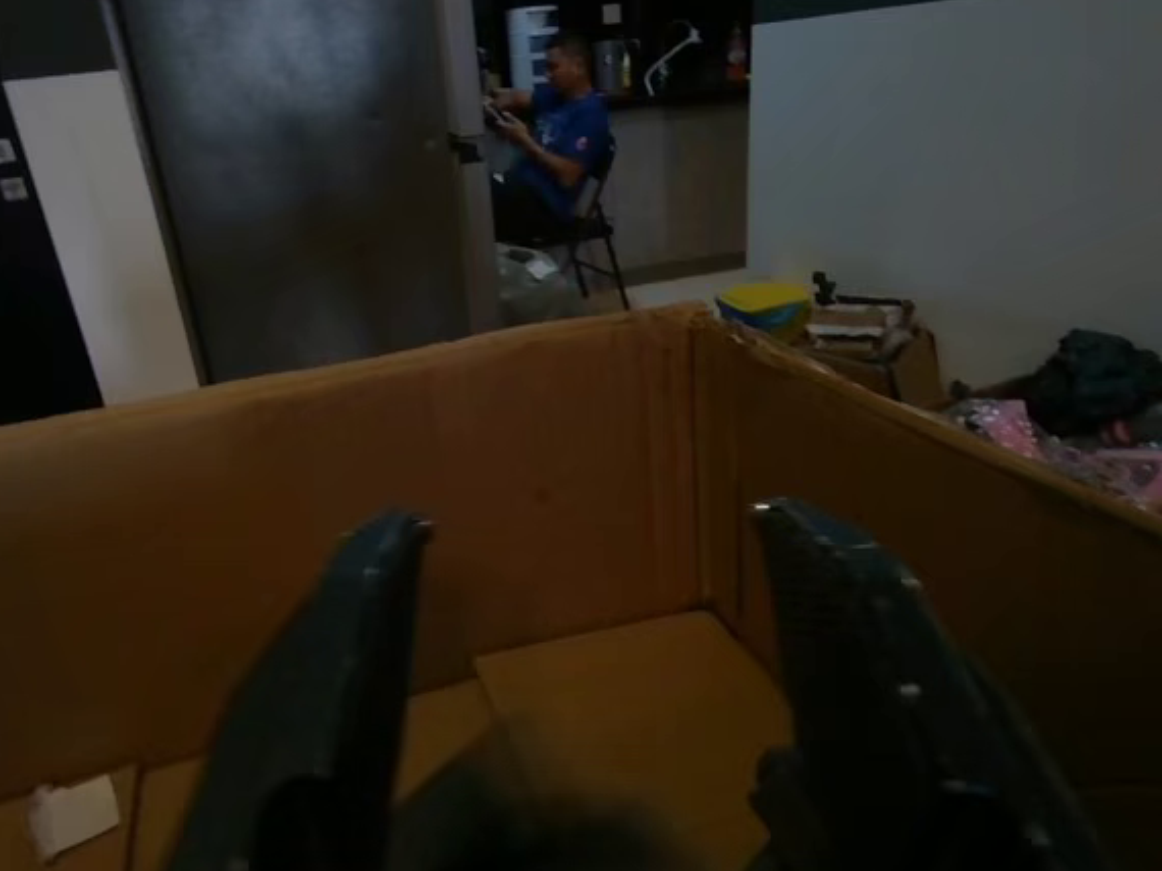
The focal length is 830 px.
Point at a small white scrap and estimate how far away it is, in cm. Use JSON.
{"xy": [62, 814], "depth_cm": 47.1}
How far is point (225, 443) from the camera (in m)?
0.466
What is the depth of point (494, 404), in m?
0.501
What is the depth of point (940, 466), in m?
0.326
